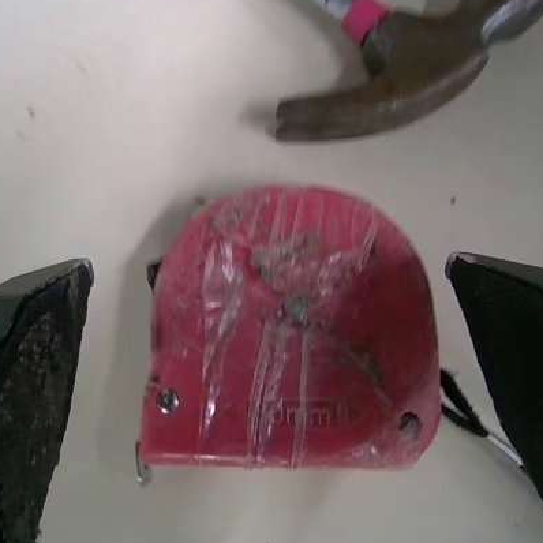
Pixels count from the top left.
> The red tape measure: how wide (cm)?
5.1
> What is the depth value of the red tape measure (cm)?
9.6
